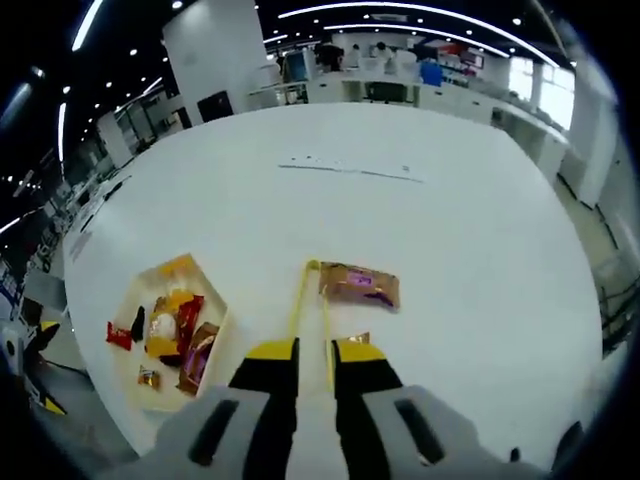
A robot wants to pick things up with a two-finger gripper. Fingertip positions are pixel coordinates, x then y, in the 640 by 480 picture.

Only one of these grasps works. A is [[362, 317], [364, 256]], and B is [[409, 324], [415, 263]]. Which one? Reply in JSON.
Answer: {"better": "A", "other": "misses"}

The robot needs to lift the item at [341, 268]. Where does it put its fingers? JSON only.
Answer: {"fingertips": [[355, 306], [364, 264]]}

